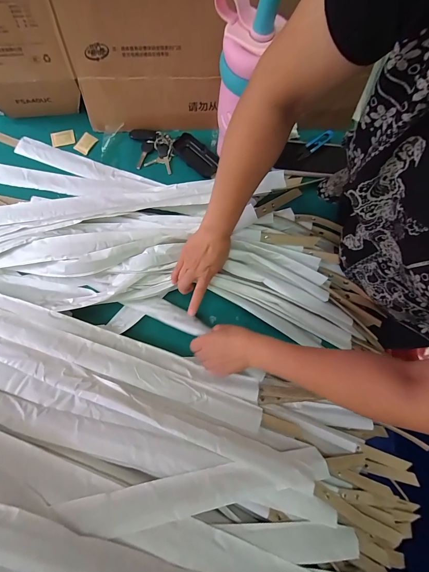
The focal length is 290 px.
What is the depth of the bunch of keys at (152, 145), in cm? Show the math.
Edges: (140, 128), (140, 169)
Actual size: about 8.7 cm
Apparent size = 169 - 128 = 41 px
Depth = focal length * actual size / apparent size = 290 * 8.7 / 41 = 61.5 cm
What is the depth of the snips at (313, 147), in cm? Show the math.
Edges: (297, 157), (333, 132)
Actual size: about 9.4 cm
Apparent size = sqrt((333 - 297)^2 + (157 - 132)^2) = 44 px
Depth = focal length * actual size / apparent size = 290 * 9.4 / 44 = 62.0 cm
